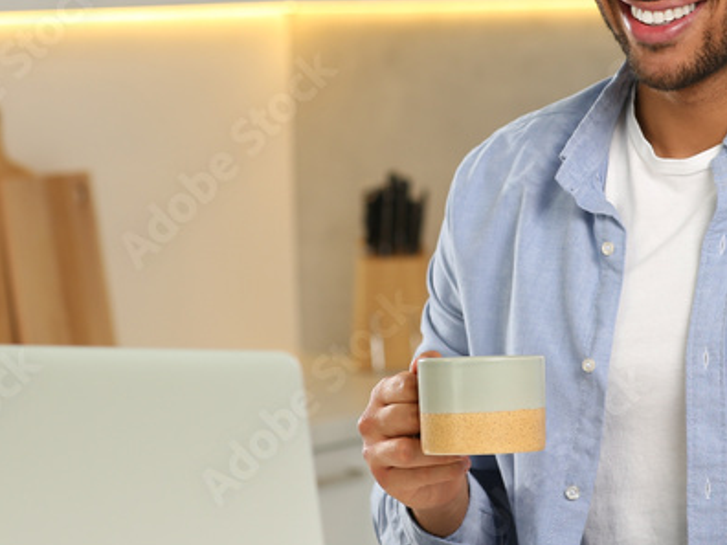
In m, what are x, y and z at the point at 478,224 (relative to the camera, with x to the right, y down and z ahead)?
(0.11, -0.05, 2.13)

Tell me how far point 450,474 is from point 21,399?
1.87 ft

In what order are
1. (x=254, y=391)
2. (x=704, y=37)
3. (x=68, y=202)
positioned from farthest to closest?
(x=68, y=202)
(x=704, y=37)
(x=254, y=391)

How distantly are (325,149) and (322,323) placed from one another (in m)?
0.37

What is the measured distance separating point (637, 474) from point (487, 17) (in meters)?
2.52

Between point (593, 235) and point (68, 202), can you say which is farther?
point (68, 202)

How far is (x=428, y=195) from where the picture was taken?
4.45m

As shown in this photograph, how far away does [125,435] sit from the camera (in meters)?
1.26

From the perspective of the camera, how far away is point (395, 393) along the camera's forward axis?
65.9 inches

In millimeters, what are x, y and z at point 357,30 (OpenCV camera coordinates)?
(-13, -502, 4516)

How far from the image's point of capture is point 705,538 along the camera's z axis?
190 centimetres

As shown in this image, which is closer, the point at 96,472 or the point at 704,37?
the point at 96,472

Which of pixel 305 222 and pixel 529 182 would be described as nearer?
pixel 529 182

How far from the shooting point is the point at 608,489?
6.46 ft

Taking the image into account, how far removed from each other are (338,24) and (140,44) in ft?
1.71

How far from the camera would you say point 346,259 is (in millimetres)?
4576

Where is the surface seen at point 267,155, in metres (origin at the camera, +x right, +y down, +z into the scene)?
(-0.20, -0.24, 4.54)

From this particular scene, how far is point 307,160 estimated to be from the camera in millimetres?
4594

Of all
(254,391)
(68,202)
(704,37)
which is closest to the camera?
(254,391)

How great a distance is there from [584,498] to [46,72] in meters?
2.24

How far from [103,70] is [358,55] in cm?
64

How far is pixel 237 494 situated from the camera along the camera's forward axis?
48.7 inches

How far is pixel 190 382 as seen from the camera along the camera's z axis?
123 cm
